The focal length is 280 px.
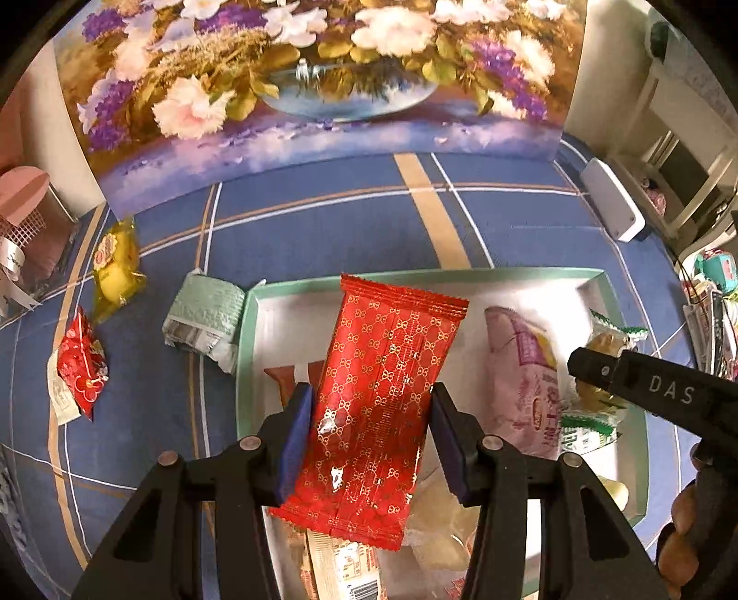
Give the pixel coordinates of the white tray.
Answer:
(617,305)

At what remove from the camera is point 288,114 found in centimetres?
21.6

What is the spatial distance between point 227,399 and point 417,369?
0.447 feet

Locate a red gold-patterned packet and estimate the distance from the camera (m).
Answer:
[382, 406], 0.109 m

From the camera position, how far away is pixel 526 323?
0.16 m

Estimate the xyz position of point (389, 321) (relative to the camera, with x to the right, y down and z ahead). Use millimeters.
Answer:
(9, 2, 120)

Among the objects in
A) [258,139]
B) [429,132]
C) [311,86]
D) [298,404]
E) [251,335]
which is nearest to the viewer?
[298,404]

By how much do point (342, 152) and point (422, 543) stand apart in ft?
1.09

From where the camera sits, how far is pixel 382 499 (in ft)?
0.31

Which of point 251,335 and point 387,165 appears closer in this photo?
point 251,335

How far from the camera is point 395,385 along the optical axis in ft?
0.36

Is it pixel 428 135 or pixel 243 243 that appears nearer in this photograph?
pixel 243 243

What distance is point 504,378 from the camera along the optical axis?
146mm

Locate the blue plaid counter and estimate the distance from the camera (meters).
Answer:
(323, 222), 0.233 meters

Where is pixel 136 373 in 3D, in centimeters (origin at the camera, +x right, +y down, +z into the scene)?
(-19.3, 4.7, 17.4)

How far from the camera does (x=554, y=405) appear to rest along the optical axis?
0.13m

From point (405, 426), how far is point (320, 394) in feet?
0.12

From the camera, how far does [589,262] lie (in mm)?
228

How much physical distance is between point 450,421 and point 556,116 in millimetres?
394

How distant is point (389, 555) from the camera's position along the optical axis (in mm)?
132
